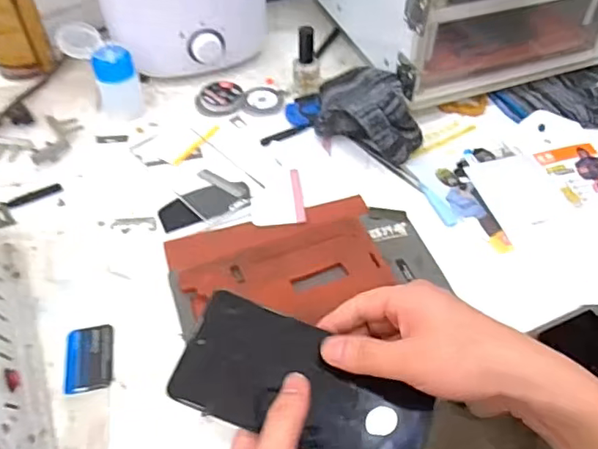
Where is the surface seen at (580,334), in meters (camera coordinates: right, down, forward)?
(0.605, 0.238, 1.114)

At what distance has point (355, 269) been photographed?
47.4 centimetres

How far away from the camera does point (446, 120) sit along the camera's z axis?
0.625 m

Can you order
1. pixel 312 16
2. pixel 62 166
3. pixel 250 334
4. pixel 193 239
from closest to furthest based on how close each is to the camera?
pixel 250 334
pixel 193 239
pixel 62 166
pixel 312 16

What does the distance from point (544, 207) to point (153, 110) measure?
44.5cm

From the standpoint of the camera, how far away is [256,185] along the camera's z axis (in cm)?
55.8

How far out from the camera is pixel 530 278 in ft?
1.590

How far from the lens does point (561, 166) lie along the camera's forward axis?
1.846 ft

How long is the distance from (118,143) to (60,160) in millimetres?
59

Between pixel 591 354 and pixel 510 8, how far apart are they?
82.8 cm

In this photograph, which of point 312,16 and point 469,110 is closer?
point 469,110

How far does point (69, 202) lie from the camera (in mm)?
551

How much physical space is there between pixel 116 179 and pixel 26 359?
0.199 m

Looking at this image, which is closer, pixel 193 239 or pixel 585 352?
pixel 193 239

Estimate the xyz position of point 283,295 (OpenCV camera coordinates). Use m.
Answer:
(-0.012, 0.059, 0.452)

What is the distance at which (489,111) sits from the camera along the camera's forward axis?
63.1cm

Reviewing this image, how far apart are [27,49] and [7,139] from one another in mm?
127

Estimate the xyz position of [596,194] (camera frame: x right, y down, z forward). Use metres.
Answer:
(0.307, -0.032, 0.534)

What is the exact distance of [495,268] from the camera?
49.5 centimetres

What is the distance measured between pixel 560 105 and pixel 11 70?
2.138 ft

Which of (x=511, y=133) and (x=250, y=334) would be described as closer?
(x=250, y=334)

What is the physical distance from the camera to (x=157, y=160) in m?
0.586

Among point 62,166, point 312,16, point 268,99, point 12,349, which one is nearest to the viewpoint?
point 12,349
